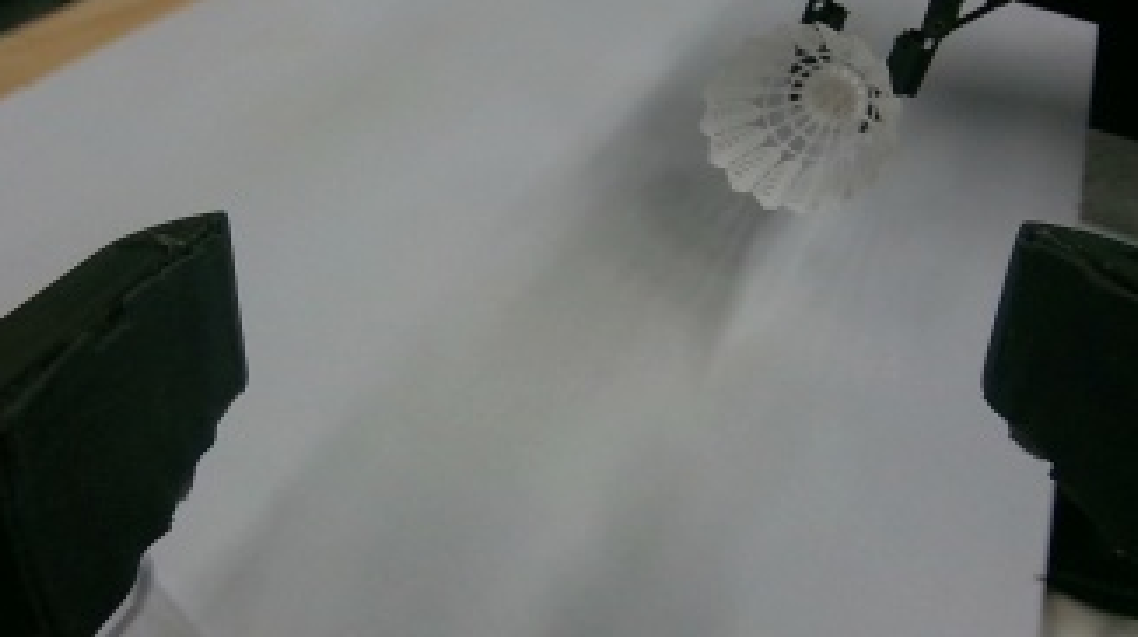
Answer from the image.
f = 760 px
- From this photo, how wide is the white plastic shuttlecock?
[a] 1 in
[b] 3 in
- b
